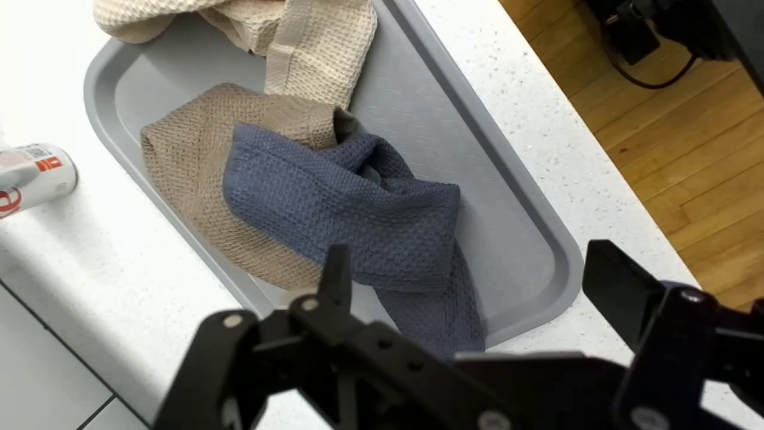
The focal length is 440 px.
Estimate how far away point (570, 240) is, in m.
0.351
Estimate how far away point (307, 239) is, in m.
0.304
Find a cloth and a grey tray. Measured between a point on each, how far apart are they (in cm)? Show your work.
Cloth: pixel (303, 193), depth ≈ 30.1 cm
Grey tray: pixel (418, 106), depth ≈ 35.1 cm
Offset across the image ≈ 10.9 cm
Depth offset = 35.1 − 30.1 = 5.0 cm
Straight-line distance = √(offset across the image² + depth offset²) = √(10.9² + 5.0²) = 12.0 cm
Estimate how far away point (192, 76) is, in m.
0.382
